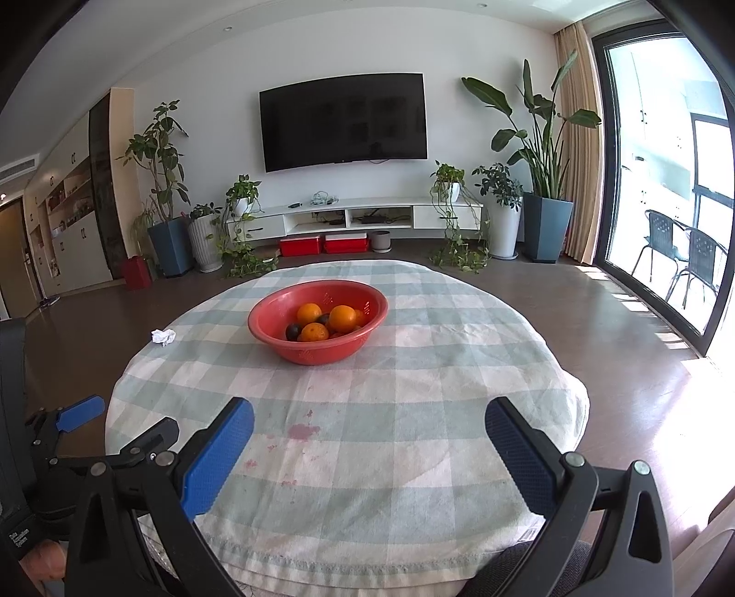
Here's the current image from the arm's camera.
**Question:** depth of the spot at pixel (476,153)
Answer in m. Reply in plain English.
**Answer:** From the viewpoint of this photo, the spot at pixel (476,153) is 1.918m away.

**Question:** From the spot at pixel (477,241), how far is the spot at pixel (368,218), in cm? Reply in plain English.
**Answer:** Measured point to point, the spot at pixel (477,241) and the spot at pixel (368,218) are 91.0cm apart.

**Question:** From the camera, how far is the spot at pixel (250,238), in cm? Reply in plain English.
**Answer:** Relative to the camera, the spot at pixel (250,238) sits at a depth of 209.3cm.

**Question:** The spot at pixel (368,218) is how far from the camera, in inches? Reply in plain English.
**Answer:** The camera sees the spot at pixel (368,218) at a depth of 87.1in.

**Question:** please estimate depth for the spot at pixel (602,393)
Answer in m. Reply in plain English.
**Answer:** The spot at pixel (602,393) is at a depth of 0.810m.

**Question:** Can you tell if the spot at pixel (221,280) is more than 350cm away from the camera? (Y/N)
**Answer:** N

